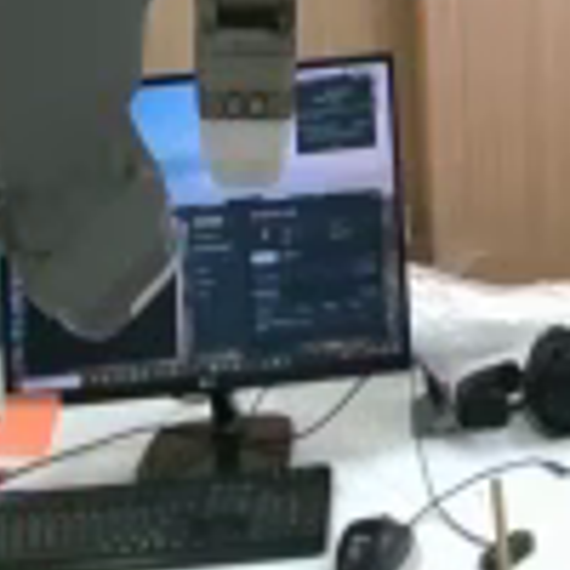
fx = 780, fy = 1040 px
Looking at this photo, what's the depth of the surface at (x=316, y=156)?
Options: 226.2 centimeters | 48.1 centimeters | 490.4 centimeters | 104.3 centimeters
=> 104.3 centimeters
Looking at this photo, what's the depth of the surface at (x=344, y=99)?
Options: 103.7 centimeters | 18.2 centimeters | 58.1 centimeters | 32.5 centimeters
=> 103.7 centimeters
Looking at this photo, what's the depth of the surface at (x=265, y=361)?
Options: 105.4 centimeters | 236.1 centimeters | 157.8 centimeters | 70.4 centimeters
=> 105.4 centimeters
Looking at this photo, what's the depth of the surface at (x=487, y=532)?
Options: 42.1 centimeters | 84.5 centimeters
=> 84.5 centimeters
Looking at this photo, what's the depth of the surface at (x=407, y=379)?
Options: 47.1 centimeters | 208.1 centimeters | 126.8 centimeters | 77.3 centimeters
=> 126.8 centimeters
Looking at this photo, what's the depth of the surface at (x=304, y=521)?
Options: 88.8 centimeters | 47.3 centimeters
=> 88.8 centimeters
